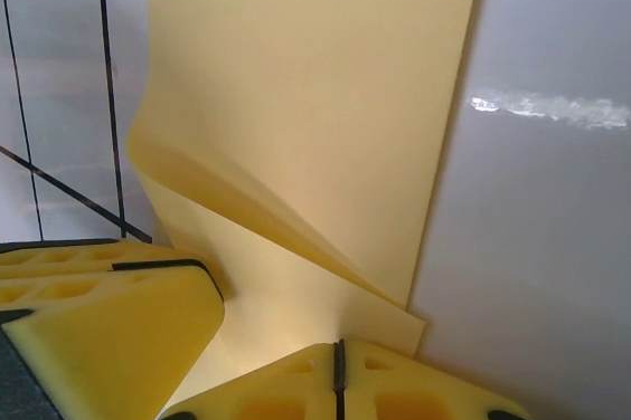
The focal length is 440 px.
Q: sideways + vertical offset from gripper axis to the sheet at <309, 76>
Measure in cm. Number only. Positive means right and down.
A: -0.6, -5.6
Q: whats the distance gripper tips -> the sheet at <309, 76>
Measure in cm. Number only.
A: 6.0
